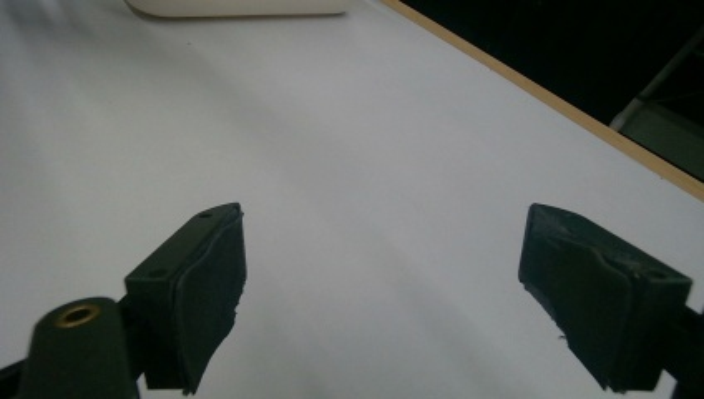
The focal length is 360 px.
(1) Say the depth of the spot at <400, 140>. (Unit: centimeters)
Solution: Around 27 centimeters.
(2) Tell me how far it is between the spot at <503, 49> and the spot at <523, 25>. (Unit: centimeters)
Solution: Approximately 10 centimeters.
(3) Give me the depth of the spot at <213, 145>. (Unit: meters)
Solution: Somewhere near 0.22 meters.
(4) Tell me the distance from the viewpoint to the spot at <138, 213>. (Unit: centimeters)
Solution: I'd say 17 centimeters.
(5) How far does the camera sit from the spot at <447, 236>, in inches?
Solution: Maybe 8 inches.
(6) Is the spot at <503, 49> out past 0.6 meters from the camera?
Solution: Yep.
